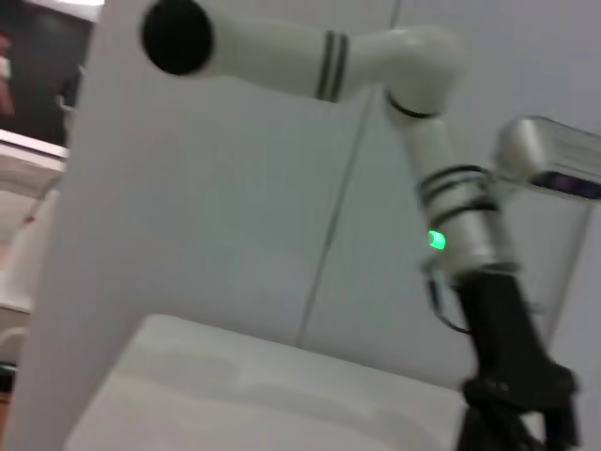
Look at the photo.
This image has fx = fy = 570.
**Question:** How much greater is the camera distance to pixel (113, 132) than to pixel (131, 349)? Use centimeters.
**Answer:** 14.7

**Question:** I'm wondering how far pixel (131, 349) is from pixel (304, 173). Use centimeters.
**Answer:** 34.2

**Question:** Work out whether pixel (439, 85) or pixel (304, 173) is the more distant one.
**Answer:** pixel (304, 173)

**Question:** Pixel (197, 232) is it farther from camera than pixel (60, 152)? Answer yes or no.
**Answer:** no

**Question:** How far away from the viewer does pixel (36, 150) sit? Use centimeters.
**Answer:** 507.5

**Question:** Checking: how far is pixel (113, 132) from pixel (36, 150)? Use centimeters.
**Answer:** 481.0

